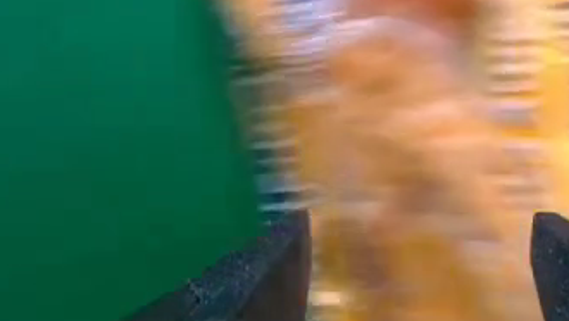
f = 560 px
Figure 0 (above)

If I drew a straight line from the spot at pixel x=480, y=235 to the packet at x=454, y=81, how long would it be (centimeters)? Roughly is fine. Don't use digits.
three centimetres

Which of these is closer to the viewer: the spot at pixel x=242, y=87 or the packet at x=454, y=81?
the packet at x=454, y=81

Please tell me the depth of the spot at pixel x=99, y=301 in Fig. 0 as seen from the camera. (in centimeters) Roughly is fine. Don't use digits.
twelve centimetres

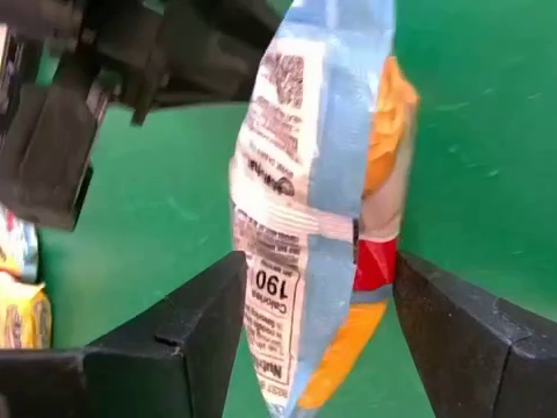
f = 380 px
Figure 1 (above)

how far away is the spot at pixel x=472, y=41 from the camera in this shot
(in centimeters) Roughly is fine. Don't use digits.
thirteen centimetres

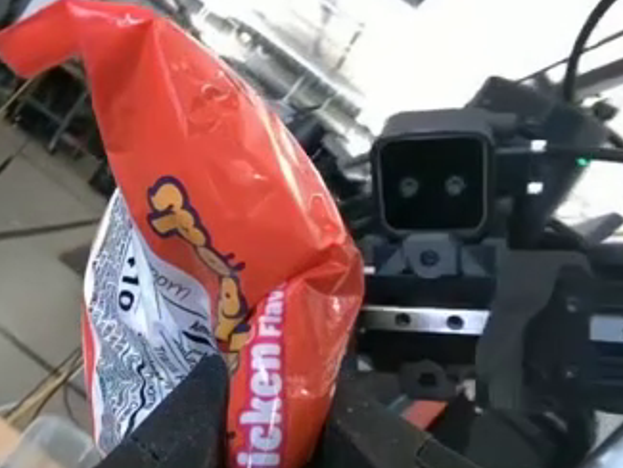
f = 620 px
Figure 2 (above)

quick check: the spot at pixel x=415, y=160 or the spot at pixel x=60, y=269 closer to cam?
the spot at pixel x=415, y=160

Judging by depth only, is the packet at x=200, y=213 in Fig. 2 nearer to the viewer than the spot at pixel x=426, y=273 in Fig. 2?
yes

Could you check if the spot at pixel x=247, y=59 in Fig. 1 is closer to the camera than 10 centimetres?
no

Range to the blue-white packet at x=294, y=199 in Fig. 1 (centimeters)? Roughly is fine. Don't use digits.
ten centimetres

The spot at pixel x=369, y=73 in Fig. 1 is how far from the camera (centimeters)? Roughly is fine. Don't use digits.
eight centimetres

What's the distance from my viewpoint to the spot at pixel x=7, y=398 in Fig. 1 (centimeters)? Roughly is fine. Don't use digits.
four centimetres

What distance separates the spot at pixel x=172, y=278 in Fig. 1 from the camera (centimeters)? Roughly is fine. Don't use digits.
twenty-seven centimetres

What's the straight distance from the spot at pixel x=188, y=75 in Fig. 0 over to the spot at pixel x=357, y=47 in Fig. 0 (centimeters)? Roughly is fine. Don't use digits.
four centimetres

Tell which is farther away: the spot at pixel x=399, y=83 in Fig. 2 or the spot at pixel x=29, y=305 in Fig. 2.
the spot at pixel x=399, y=83 in Fig. 2

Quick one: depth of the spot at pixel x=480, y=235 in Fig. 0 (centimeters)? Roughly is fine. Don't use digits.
eleven centimetres

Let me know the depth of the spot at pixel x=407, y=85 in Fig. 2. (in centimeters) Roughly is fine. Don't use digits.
five hundred one centimetres

